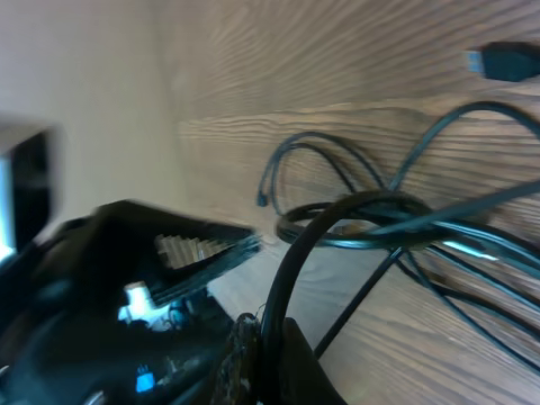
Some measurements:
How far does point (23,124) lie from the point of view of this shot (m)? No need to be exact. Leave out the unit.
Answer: 0.13
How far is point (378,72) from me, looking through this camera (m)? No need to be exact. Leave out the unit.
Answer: 0.25
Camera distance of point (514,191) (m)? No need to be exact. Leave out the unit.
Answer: 0.18
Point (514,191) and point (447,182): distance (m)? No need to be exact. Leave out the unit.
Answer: 0.04
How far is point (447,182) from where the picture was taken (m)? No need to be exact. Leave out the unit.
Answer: 0.22
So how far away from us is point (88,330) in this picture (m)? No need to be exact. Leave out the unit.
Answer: 0.12
